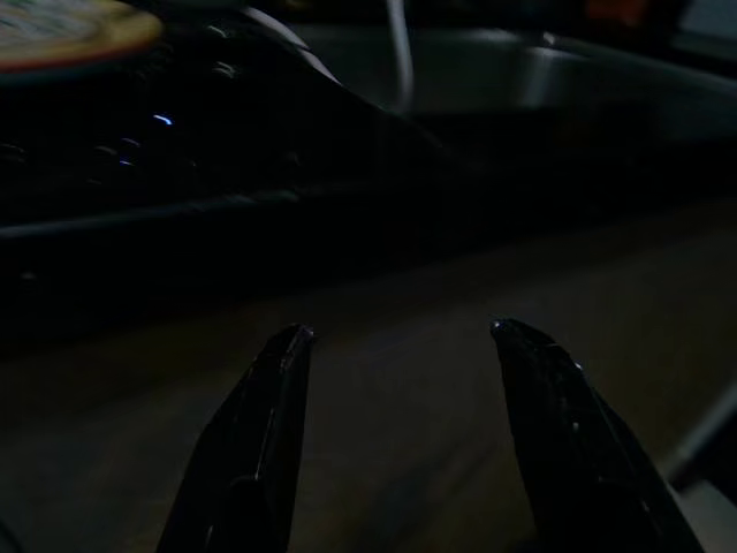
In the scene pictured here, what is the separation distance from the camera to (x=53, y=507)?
236 millimetres

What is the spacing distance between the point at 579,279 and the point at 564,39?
57.0 centimetres

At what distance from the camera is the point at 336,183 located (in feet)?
0.563

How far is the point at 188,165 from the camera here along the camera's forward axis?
0.171 m

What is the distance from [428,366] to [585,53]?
630 mm

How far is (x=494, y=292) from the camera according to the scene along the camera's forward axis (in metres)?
0.305

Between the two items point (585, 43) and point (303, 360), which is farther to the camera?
point (585, 43)

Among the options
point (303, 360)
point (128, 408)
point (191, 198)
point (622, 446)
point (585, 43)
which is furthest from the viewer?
point (585, 43)

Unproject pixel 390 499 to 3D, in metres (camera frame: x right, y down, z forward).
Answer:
(0.018, 0.207, 0.427)

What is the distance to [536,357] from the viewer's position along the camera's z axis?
86 millimetres

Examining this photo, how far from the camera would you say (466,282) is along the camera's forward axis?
284 millimetres

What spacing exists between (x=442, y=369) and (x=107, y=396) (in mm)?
209

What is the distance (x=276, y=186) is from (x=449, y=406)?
26.4 centimetres

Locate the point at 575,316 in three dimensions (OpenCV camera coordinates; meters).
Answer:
(0.168, 0.035, 0.384)

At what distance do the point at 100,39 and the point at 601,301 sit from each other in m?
0.397

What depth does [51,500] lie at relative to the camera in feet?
0.760

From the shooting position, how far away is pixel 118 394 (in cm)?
21.1

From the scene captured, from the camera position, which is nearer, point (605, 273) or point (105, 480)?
point (105, 480)

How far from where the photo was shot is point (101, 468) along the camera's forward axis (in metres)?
0.234

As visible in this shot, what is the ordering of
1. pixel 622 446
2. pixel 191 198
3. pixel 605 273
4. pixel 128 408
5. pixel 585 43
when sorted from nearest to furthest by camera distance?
1. pixel 622 446
2. pixel 191 198
3. pixel 128 408
4. pixel 605 273
5. pixel 585 43

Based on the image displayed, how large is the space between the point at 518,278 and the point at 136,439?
0.242 m

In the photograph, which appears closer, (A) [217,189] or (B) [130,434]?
(A) [217,189]

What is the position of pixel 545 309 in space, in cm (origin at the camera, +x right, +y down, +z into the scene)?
(13.2, 2.7, 35.3)
